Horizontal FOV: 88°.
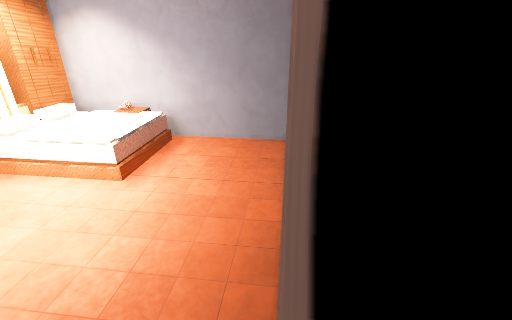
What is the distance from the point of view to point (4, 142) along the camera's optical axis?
139.09 inches

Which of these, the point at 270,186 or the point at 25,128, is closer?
the point at 270,186

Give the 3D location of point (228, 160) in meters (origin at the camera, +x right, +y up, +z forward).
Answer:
(-0.430, -0.008, 4.139)

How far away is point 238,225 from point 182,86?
314.9cm

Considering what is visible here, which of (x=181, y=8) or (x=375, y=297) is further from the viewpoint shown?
(x=181, y=8)

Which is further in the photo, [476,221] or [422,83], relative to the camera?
[422,83]

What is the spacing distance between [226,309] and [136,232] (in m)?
1.26

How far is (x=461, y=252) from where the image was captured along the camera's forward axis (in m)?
0.09

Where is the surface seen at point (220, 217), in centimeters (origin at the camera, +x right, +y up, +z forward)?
(-37.6, -60.8, 280.2)

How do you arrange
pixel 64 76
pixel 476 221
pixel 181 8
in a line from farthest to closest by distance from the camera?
pixel 64 76 → pixel 181 8 → pixel 476 221

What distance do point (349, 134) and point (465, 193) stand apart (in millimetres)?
174

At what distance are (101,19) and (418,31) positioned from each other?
565.6cm

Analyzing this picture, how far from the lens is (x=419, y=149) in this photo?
123 mm

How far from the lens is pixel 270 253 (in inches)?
91.61

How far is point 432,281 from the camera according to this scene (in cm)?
10.7

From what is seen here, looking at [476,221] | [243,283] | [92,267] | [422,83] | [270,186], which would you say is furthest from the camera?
[270,186]

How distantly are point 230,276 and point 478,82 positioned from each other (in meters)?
2.24

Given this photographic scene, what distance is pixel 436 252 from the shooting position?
0.11 m

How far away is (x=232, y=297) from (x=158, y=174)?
2.28m

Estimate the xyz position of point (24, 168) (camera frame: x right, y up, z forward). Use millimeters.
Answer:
(-3177, -117, 3634)

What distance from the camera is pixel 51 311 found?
5.995 feet

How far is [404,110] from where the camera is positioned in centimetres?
14.1

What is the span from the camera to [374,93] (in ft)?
0.62
